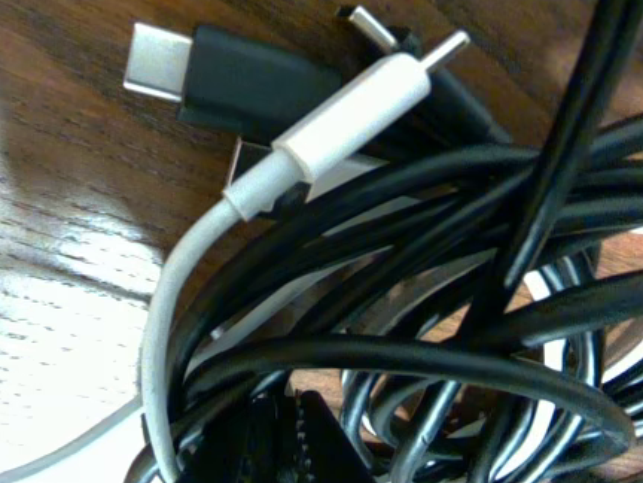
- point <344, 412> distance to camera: 9.6 centimetres
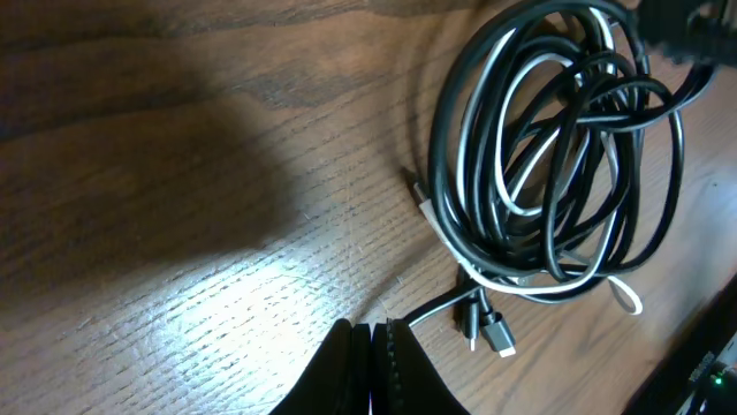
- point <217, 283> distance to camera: 10.7 centimetres
